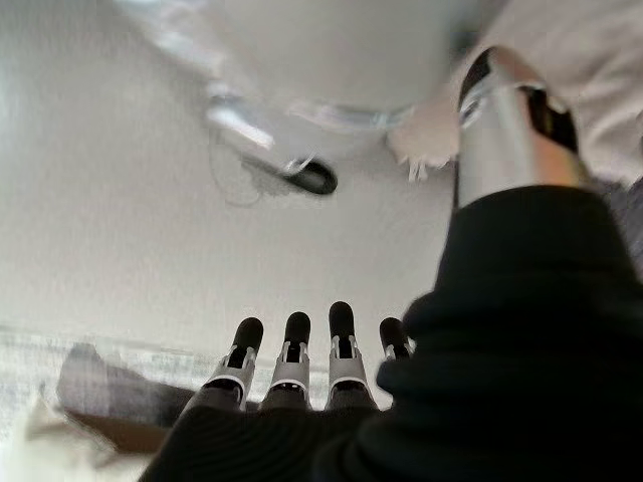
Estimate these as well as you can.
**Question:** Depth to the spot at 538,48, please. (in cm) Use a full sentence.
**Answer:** The distance from the camera to the spot at 538,48 is 28.4cm.

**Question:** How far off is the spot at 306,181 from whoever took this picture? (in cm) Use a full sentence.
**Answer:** Along the camera's viewing axis, the spot at 306,181 is 60.3cm out.

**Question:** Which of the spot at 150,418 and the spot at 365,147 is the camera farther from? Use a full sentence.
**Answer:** Of the spot at 150,418 and the spot at 365,147, the more remote from the camera is the spot at 150,418.

